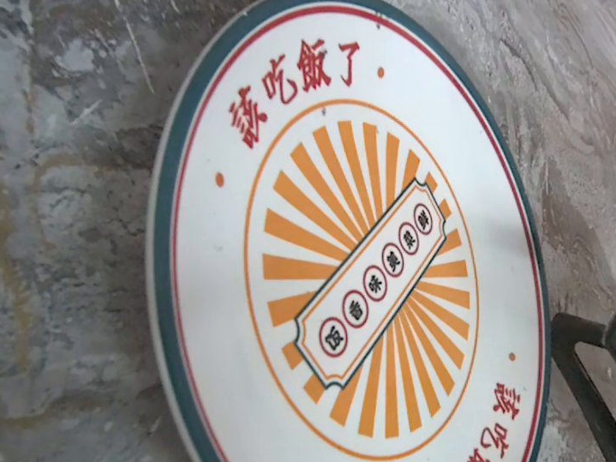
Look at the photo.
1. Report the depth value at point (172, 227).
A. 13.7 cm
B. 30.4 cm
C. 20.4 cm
A
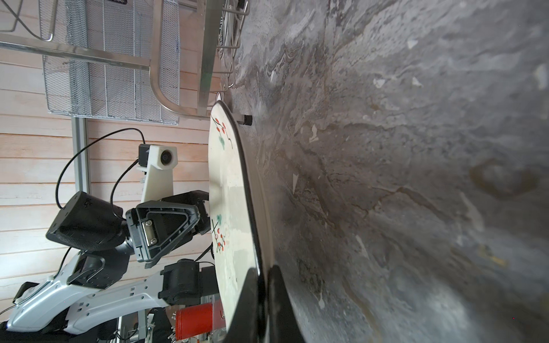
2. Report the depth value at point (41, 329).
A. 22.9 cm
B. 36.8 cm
B
